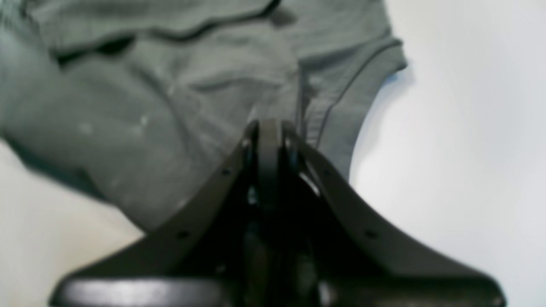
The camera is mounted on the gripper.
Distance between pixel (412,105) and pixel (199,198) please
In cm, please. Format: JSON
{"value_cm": 14.8}
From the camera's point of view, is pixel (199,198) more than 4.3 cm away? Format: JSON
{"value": true}
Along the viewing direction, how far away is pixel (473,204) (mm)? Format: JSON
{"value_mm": 121}
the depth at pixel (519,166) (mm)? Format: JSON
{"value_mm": 131}
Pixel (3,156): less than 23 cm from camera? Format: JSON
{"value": true}
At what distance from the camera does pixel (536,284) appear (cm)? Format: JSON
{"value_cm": 10.1}
